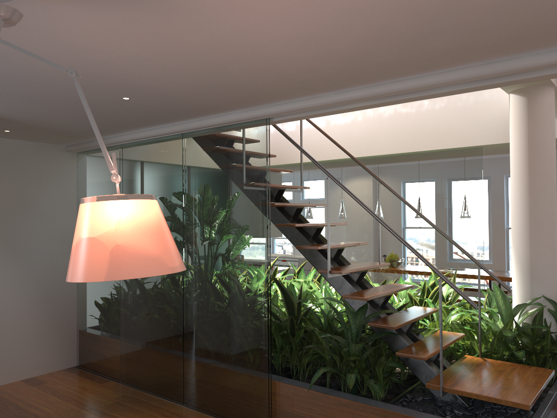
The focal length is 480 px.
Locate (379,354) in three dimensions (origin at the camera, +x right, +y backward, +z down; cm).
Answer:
(72, -342, 103)

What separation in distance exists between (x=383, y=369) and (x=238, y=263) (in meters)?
1.28

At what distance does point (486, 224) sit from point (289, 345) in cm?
681

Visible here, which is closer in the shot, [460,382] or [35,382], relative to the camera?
[460,382]

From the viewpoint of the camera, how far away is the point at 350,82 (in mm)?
2807

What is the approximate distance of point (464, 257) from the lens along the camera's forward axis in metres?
5.03

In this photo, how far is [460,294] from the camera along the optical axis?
284cm

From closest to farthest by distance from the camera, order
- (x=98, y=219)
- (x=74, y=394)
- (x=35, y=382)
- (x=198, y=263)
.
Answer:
1. (x=98, y=219)
2. (x=198, y=263)
3. (x=74, y=394)
4. (x=35, y=382)

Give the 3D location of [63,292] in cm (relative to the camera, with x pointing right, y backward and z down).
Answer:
(-225, -506, 87)

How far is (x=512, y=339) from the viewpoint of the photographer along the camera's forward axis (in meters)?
3.59

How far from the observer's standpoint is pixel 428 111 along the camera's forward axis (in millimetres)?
5126

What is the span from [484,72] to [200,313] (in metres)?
2.70

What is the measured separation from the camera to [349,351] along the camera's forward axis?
3.28 meters

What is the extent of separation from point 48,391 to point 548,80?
16.2ft

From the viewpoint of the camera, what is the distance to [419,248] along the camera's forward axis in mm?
5326

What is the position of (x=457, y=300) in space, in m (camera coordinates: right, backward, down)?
(1.88, -5.06, 0.96)

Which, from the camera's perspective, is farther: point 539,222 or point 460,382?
point 539,222

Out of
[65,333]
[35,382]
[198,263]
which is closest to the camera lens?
[198,263]

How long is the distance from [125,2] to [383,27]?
1.02 m

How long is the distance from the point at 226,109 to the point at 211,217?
885 mm

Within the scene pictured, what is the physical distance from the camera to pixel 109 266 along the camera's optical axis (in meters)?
1.32

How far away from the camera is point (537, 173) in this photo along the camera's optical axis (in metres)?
3.75

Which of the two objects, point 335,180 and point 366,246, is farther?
point 366,246
